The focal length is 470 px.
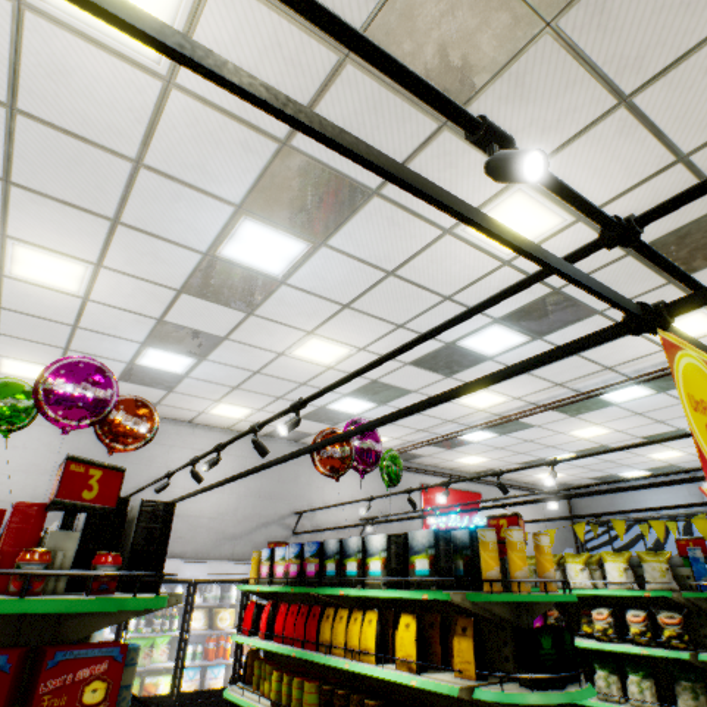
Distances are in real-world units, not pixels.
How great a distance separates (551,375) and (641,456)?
7.07 meters

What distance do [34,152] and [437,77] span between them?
3.23 m

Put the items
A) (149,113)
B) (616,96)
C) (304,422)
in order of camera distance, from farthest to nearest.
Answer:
1. (304,422)
2. (149,113)
3. (616,96)

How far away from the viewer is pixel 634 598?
6.33 m

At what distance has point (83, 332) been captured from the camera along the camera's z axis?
6.67 m

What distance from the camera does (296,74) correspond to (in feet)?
10.1

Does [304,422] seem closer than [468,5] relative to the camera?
No

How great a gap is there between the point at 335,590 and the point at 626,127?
4873mm

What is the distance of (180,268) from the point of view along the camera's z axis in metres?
5.18

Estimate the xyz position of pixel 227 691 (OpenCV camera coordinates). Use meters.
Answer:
(-1.60, 4.27, 6.31)

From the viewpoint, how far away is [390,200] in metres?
4.15

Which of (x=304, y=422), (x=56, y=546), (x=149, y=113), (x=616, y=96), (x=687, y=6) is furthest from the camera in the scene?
(x=304, y=422)

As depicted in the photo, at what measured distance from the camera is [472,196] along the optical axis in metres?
4.07

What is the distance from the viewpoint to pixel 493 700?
333cm

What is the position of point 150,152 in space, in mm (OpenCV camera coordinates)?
(-1631, -1630, 3719)

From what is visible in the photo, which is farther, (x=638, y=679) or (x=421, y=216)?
(x=638, y=679)

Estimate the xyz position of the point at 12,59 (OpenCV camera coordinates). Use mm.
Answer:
(-2261, -1956, 3043)

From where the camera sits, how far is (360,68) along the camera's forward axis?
9.93ft

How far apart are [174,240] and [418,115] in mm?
2751

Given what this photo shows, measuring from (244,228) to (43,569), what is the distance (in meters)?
3.28

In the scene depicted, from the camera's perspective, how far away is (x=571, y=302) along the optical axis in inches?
223

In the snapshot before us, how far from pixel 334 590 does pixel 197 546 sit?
592 centimetres

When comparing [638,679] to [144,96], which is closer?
[144,96]
